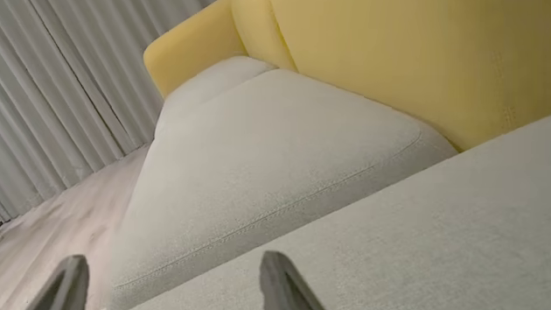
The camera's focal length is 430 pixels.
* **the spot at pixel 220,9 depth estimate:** 2.73 meters.
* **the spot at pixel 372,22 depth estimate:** 0.79 meters.
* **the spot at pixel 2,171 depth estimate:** 3.46 meters.
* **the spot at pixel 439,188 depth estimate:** 0.43 meters.
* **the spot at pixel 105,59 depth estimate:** 3.46 meters.
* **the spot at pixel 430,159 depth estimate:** 0.64 meters.
